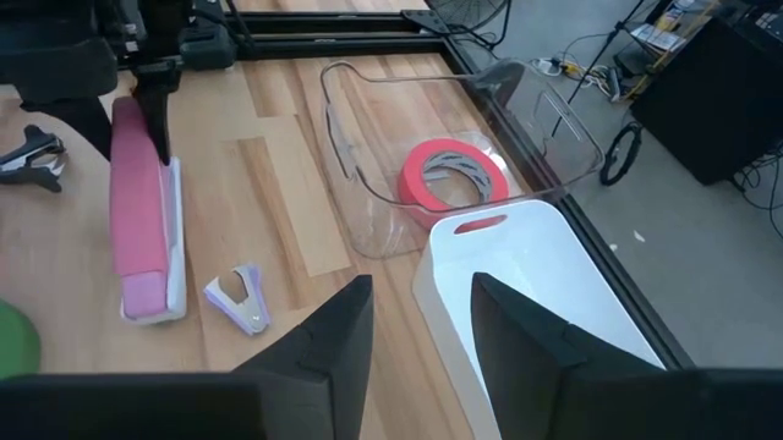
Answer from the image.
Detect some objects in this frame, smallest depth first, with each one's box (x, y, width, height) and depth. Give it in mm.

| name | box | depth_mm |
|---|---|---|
| white plastic bin | [412, 200, 251, 240] | 398 |
| red tape roll | [398, 138, 111, 92] | 456 |
| clear plastic bin | [321, 59, 282, 199] | 503 |

